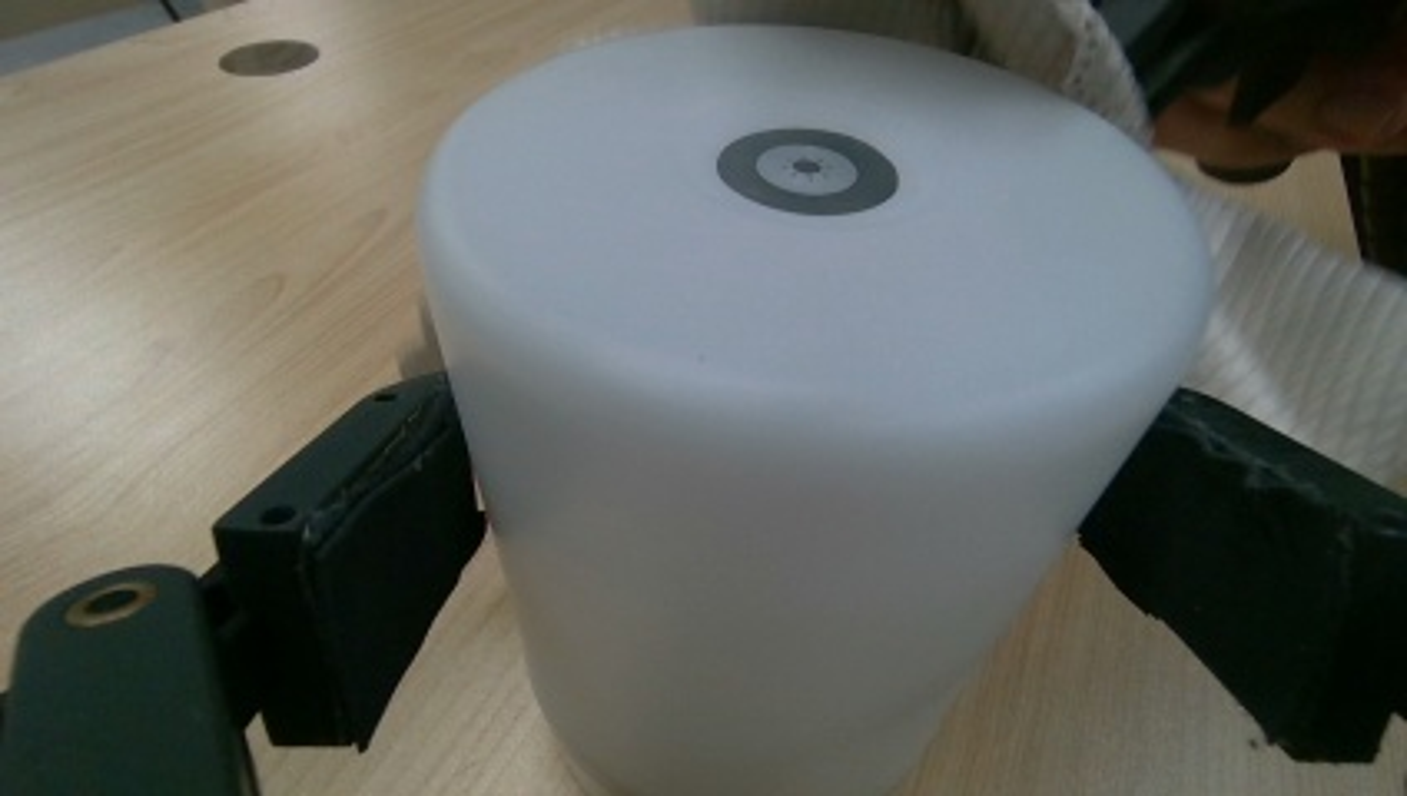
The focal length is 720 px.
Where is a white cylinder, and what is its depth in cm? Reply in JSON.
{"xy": [817, 270], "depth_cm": 6.3}
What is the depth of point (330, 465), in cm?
7.4
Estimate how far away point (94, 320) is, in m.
0.23
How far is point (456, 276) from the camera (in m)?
0.06
